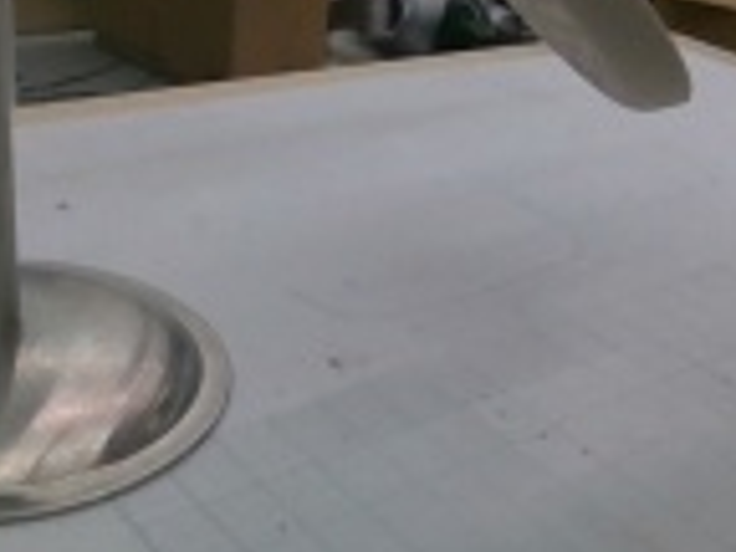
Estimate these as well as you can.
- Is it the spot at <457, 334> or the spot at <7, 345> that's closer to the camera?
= spot at <7, 345>
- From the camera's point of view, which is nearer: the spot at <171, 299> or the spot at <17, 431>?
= spot at <17, 431>
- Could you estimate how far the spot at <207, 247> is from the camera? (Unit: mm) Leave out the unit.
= 454
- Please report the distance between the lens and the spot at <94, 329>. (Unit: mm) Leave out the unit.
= 375
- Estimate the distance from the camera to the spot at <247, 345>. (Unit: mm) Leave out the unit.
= 390
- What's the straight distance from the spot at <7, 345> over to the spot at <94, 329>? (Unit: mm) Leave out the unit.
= 36
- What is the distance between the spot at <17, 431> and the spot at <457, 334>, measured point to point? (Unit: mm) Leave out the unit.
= 164
